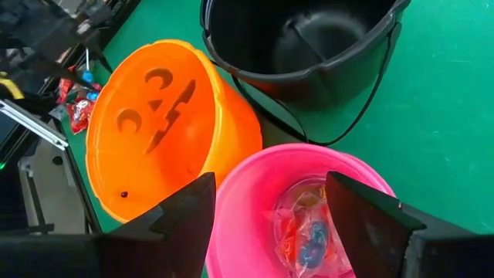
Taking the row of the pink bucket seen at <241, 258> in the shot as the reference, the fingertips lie above it.
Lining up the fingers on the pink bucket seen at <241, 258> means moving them 0.8 inches to the left and 5.0 inches down.
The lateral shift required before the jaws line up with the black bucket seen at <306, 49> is 2.3 inches to the right.
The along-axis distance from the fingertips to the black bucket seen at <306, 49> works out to 9.7 inches.
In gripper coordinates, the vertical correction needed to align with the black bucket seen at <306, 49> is 2.1 inches up.
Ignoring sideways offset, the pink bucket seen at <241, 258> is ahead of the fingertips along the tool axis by 3.1 inches.
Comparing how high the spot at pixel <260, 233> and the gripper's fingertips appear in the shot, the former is lower.
